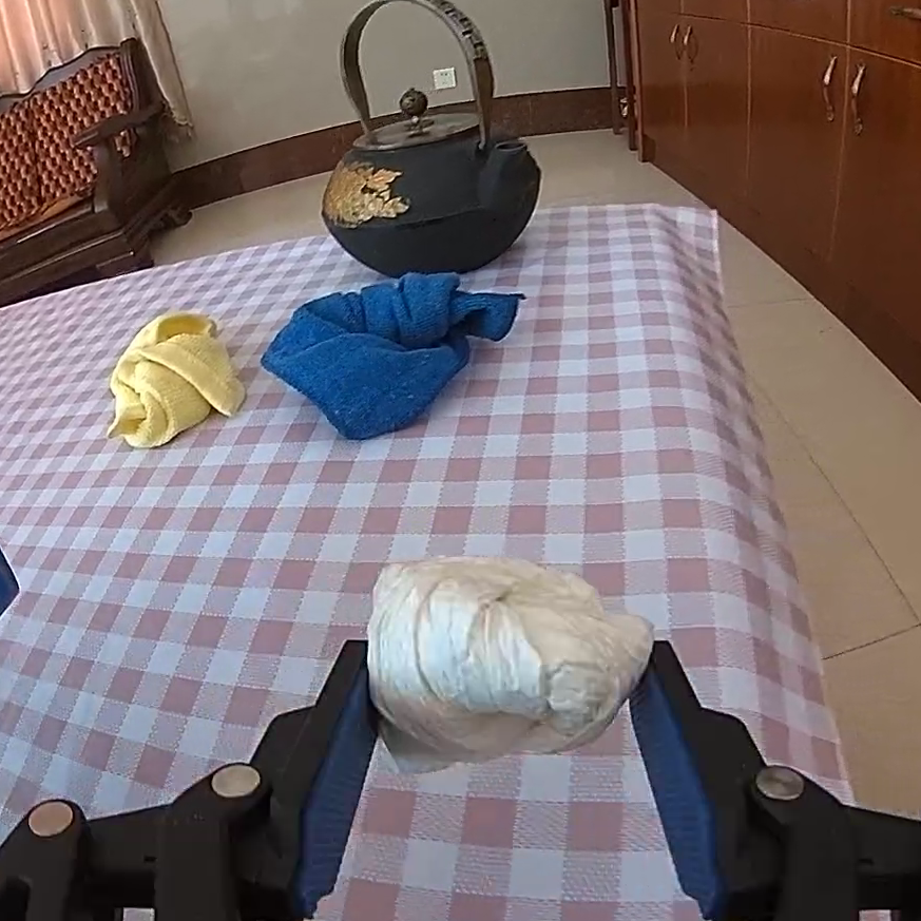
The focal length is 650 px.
Please work out how wide the crumpled white tissue wad is.
(A) 27 mm (B) 15 mm (C) 49 mm
Answer: (C) 49 mm
Quick one: depth of the crumpled white tissue wad?
(A) 35 mm (B) 59 mm (C) 98 mm (D) 21 mm
Answer: (C) 98 mm
